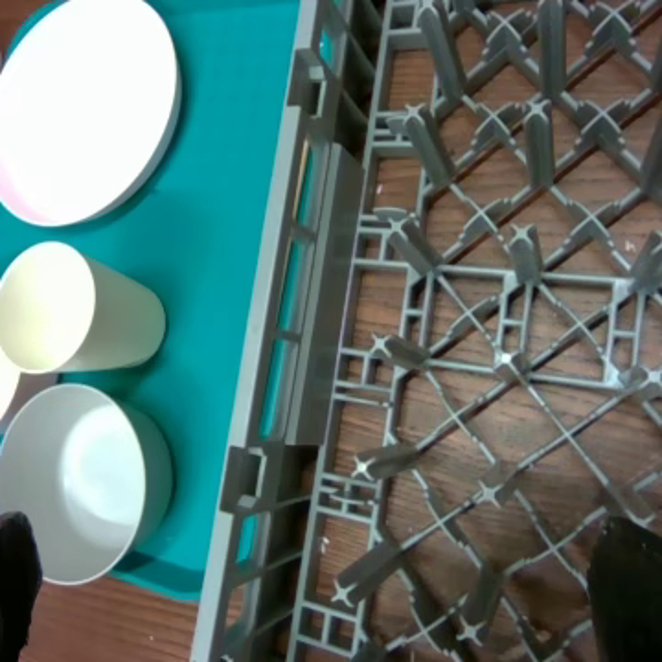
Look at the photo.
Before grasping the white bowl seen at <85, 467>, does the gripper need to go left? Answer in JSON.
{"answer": true}
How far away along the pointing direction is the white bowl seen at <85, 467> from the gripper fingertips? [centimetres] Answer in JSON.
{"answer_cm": 26.3}
